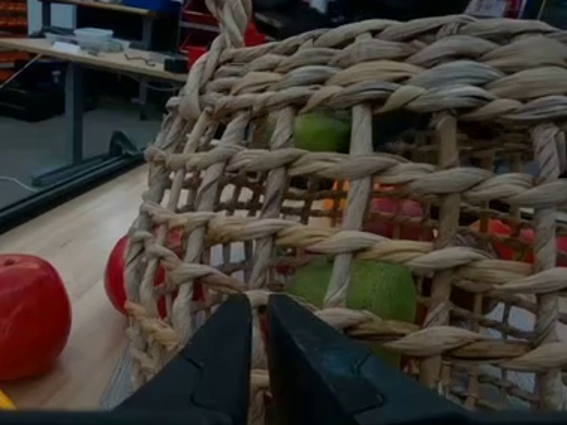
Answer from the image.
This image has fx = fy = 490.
fingertips nearer the red apple @ (5,313) or the basket @ (537,156) = the basket
